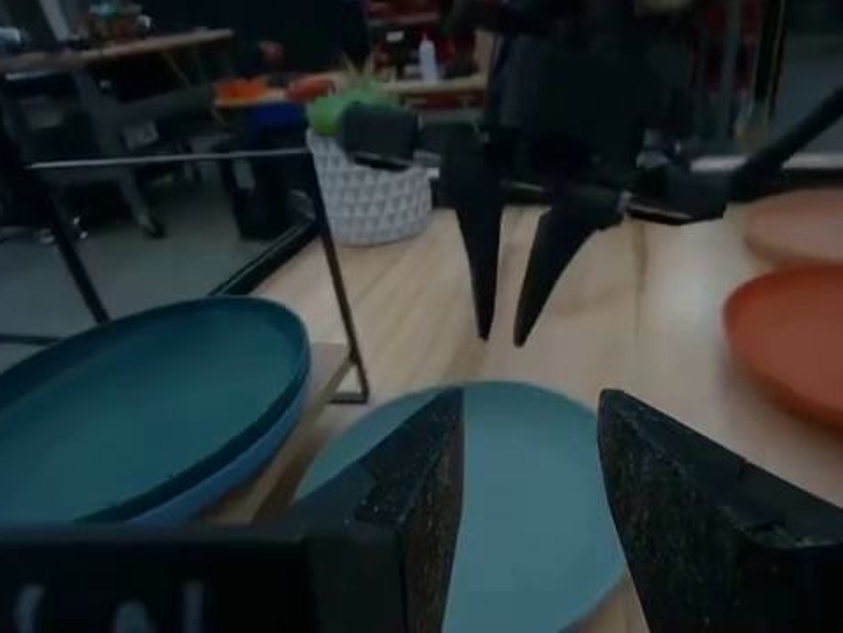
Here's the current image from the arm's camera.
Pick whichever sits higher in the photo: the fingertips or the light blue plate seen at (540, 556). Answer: The fingertips.
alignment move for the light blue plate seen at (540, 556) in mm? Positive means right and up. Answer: [16, -153]
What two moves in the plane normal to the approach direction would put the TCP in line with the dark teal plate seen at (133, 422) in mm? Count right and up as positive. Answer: [-211, -107]
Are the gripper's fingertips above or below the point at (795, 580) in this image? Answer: Above.
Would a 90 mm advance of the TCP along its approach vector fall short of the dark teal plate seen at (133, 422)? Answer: Yes.
